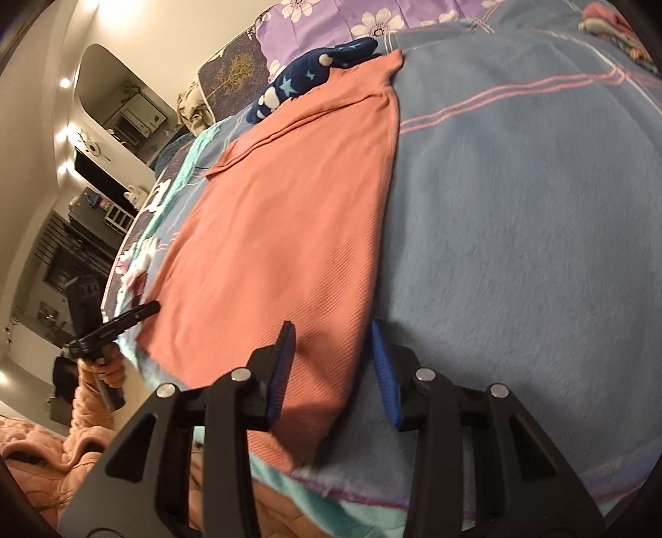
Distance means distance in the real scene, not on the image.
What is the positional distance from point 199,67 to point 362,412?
1.962m

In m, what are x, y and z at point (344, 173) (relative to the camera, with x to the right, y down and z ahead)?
(0.010, -0.071, 0.194)

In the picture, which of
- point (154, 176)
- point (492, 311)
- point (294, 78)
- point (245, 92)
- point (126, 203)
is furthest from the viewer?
point (126, 203)

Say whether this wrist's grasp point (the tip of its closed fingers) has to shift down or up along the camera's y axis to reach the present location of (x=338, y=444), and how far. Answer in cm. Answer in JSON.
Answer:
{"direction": "down", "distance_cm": 4.8}

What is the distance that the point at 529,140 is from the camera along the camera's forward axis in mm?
114

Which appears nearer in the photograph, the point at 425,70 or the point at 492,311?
the point at 492,311

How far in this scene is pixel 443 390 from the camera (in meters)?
0.067

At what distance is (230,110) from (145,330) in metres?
1.385

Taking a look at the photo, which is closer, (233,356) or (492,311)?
(492,311)

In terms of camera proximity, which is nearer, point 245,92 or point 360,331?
point 360,331

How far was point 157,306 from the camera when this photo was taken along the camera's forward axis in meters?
0.286

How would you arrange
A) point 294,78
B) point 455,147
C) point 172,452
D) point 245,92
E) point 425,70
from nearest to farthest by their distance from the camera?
point 172,452 < point 455,147 < point 425,70 < point 294,78 < point 245,92

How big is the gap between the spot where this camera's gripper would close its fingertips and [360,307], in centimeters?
2.0

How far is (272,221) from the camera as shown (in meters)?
0.216

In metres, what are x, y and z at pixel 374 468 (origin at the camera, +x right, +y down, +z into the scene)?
(0.018, 0.089, 0.082)

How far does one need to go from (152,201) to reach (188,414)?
1142 mm

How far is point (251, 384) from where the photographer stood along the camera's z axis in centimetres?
7.3

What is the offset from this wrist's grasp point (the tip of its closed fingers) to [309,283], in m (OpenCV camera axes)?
(-0.014, -0.024, 0.021)

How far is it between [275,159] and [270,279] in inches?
7.66

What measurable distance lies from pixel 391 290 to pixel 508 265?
0.060 m

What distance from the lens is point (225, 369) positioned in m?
0.148

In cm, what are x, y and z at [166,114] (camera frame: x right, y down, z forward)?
(-263.2, -233.9, 289.4)

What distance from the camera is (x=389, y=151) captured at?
0.181 metres

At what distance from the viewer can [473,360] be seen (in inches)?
3.41

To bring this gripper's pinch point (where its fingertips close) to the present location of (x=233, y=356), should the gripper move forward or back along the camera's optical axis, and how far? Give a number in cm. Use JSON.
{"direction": "forward", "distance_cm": 2.2}

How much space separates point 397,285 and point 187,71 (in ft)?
6.623

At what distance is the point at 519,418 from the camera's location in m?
0.049
